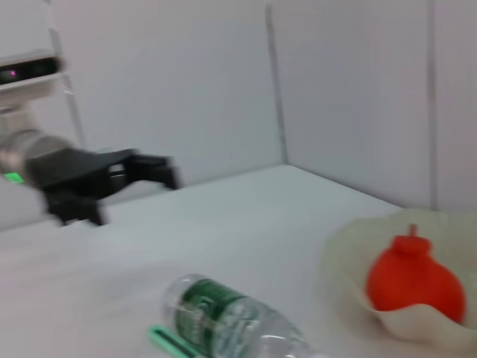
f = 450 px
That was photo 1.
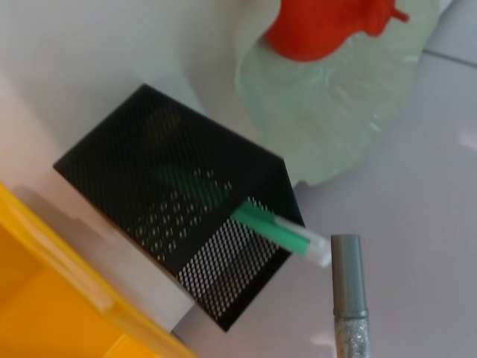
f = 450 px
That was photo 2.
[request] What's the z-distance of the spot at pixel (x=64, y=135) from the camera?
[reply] 24.6 cm.
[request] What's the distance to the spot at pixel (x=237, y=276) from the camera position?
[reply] 25.5 cm.
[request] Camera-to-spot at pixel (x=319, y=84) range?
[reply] 38.2 cm.
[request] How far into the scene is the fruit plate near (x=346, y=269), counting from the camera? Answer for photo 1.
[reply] 47.8 cm.
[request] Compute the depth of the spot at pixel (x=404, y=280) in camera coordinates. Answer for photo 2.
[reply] 38.0 cm.
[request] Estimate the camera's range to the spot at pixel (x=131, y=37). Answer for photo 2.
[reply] 24.9 cm.
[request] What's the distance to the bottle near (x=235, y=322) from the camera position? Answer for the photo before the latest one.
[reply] 36.5 cm.
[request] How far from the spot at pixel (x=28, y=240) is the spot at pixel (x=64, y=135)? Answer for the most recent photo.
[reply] 10.0 cm.
